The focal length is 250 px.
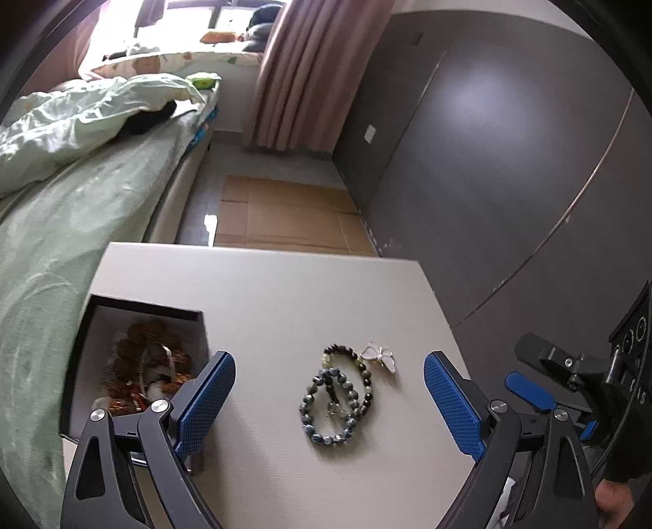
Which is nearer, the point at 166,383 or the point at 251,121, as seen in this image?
the point at 166,383

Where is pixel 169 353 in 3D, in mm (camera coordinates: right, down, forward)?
(-107, 48, 141)

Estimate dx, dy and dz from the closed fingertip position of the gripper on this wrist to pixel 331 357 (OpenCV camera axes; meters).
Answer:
(0.004, 0.037, 0.104)

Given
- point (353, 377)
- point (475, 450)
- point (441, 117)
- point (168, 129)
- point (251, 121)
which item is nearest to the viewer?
point (475, 450)

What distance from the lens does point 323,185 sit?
52.29 inches

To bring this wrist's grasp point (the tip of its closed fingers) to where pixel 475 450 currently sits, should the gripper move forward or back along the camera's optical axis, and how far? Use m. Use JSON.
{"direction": "back", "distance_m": 0.074}

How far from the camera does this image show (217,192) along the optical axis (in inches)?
40.70

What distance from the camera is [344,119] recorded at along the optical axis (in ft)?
4.290

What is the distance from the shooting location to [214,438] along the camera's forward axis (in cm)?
15.4

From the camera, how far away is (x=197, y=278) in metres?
0.239

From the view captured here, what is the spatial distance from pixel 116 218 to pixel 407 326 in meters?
0.430

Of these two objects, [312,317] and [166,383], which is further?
[312,317]

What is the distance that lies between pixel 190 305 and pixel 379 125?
1199 millimetres

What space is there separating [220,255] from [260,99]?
1.308 metres

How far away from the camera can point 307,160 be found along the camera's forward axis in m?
1.480

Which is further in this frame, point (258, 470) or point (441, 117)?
point (441, 117)

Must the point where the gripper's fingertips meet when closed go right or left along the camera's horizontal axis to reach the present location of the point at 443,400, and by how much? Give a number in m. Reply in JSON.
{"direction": "right", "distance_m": 0.047}

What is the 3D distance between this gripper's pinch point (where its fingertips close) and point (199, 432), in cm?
7.9

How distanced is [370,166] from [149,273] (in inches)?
45.00

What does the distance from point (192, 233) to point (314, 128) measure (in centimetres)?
100.6

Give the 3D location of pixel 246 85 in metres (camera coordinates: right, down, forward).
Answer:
(-0.476, -1.162, 1.076)

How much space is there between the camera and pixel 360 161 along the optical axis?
1220mm

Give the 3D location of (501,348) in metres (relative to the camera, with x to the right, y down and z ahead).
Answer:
(0.445, 0.167, 0.517)

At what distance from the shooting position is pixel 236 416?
0.565ft

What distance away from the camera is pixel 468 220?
634 mm

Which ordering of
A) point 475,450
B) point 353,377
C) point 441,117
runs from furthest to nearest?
point 441,117
point 353,377
point 475,450

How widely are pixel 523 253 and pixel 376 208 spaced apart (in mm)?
724
